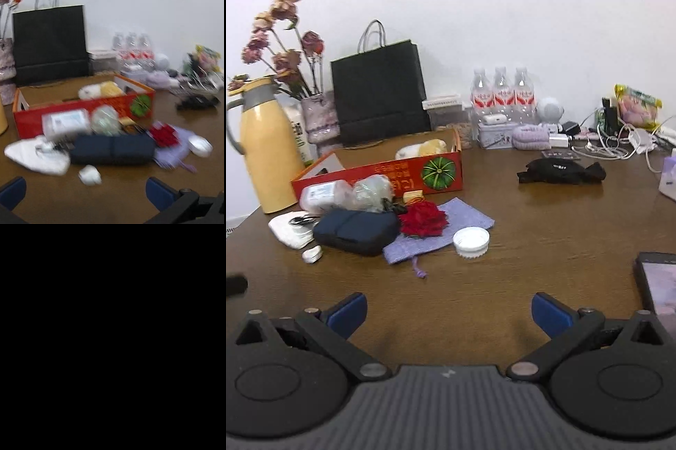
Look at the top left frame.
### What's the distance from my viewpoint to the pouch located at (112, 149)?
29.3 cm

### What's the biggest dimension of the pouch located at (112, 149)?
13.8 cm

